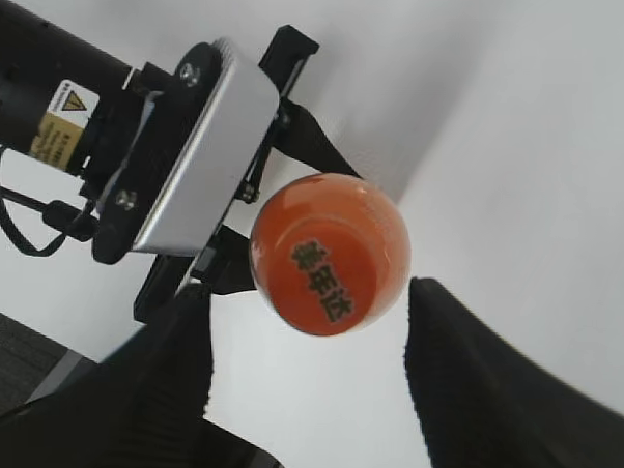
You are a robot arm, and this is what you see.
Determine the distance from pixel x=104, y=439 to the cap seen at x=331, y=254. Report lengths in centimetres. Answer: approximately 7.0 cm
Which of pixel x=473, y=420 and the cap seen at x=331, y=254 is at the greater distance from the camera? Answer: the cap seen at x=331, y=254
Which is the more distant of pixel x=313, y=279 and pixel x=93, y=316? Answer: pixel x=93, y=316
Tell me the distance from the viewpoint to pixel x=132, y=137. Report lengths in centimetres. Answer: approximately 20.9 cm
Now find how far pixel x=93, y=316 is from pixel x=487, y=452. Report lengths in centimetres. Answer: approximately 36.6 cm
Can you tell how far pixel x=487, y=452 is from the camera (centimetres)? Answer: approximately 7.4 cm
If I drew a straight line from pixel x=313, y=279 to pixel x=132, y=137, how long would it be (centimetres)? Answer: approximately 12.3 cm
Okay, how far behind pixel x=104, y=439 does pixel x=362, y=284 sit (centimetres)? Answer: approximately 6.2 cm
